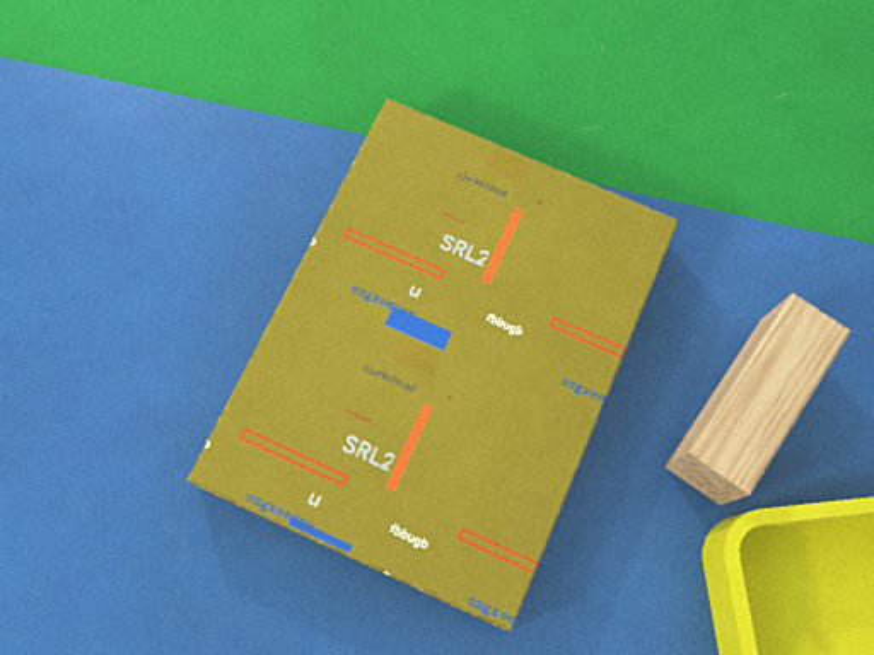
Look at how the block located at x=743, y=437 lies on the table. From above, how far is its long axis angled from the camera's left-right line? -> 54°
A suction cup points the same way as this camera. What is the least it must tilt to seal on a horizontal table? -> 16°
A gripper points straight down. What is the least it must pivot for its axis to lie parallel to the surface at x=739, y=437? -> 90°
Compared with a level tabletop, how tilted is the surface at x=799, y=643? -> 0°
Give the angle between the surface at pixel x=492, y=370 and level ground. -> 0°
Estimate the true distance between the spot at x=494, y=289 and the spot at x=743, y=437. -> 9.8cm
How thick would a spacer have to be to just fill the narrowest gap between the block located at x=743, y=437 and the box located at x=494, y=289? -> 3.0cm
